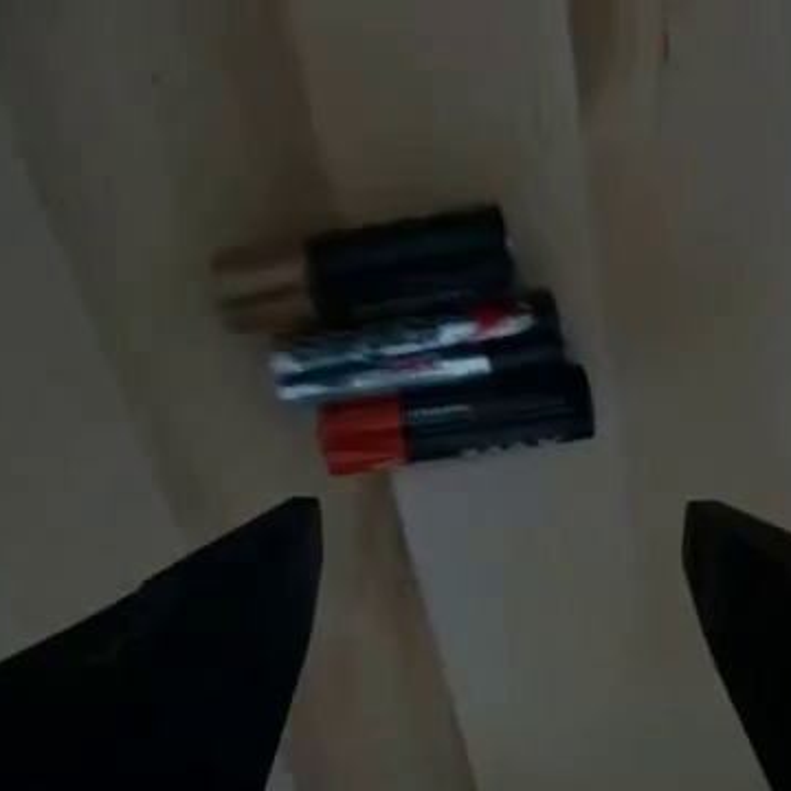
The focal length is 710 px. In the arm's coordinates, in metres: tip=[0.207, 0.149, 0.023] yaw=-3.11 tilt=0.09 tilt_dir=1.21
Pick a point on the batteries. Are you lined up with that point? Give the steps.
Batteries: pixel (422, 368)
Going straight down, the gripper lands at: (500, 438)
Error right in the image ~ -0.013 m
Error up in the image ~ 0.020 m
Image right, in the arm's axes = (cos(yaw), sin(yaw)) = (cos(-3.11), sin(-3.11)) = (-1.000, -0.032)
Image up, in the arm's axes = (-sin(yaw), cos(yaw)) = (0.032, -1.000)
Move = error right * image right + error up * image up = -0.013 * (-1.000, -0.032) + 0.020 * (0.032, -1.000) = (0.014, -0.020) m
Goal = tip + move = (0.207, 0.149) + (0.014, -0.020) = (0.221, 0.129) m
Length of the move = sqrt(0.014**2 + (-0.020)**2) = 0.024 m
Lined up (within 0.02 m)? 0.024 >= 0.02, so no
